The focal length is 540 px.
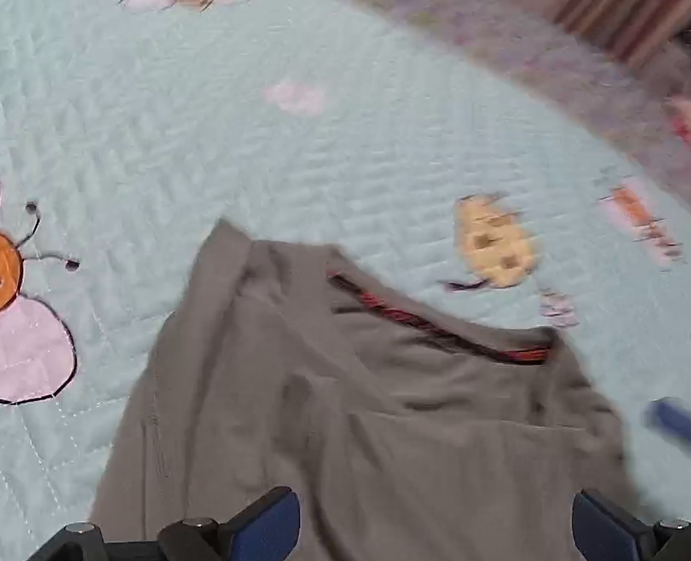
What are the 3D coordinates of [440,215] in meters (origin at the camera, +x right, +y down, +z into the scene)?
(0.064, -0.045, 0.365)

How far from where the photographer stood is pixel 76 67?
31.6cm

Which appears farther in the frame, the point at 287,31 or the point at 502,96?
the point at 502,96

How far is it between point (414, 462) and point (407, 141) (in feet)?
0.90

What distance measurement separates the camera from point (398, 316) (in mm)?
275

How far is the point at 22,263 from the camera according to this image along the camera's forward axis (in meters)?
0.21

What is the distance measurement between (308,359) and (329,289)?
47 mm

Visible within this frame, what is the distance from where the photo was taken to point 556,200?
471 mm

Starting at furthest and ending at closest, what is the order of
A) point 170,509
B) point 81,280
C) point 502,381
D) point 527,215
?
1. point 527,215
2. point 502,381
3. point 81,280
4. point 170,509

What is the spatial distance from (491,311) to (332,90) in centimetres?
22.8

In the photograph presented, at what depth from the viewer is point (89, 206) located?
248 mm

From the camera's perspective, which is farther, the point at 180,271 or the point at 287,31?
the point at 287,31

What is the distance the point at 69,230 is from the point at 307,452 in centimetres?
15.3

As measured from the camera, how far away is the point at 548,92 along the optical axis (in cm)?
73.2

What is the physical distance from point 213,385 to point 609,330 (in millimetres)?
297

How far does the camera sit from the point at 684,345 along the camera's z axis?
0.41 meters

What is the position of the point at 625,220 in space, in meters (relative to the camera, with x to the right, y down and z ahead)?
(0.298, -0.074, 0.527)

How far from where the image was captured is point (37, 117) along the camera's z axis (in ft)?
0.90

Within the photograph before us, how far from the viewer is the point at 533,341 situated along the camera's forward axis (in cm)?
29.9

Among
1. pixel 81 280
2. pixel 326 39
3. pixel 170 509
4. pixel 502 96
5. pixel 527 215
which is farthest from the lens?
pixel 502 96

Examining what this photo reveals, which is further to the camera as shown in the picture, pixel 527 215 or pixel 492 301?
pixel 527 215

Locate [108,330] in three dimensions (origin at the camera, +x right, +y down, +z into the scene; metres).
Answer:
(-0.099, 0.017, 0.210)

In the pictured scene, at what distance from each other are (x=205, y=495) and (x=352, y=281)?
13.8 cm
